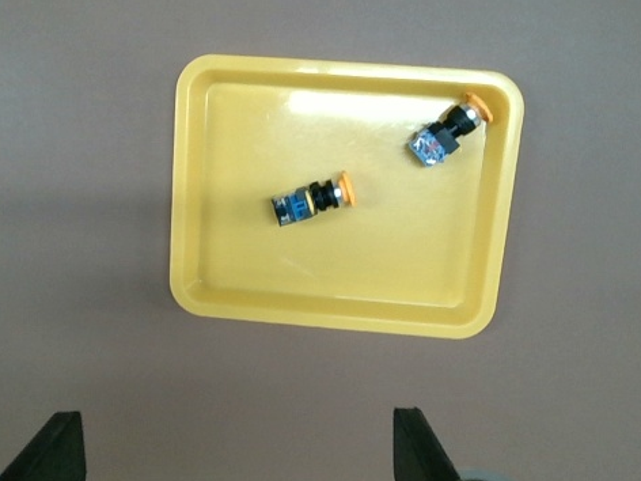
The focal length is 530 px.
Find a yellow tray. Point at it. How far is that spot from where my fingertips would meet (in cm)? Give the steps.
Where the fingertips would meet: pixel (238, 419), depth ~ 16.4 cm
Yellow tray: pixel (404, 262), depth ~ 55.0 cm
Ahead = object depth - fingertip depth = 55.0 - 16.4 = 38.6 cm
Right of the fingertips ~ 14.7 cm
Down from the fingertips ~ -2.3 cm
Straight-line distance = sqrt(ahead**2 + right**2 + down**2) = sqrt(38.6**2 + 14.7**2 + (-2.3)**2) = 41.4 cm
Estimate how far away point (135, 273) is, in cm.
57.8
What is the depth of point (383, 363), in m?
0.570
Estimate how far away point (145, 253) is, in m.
0.573
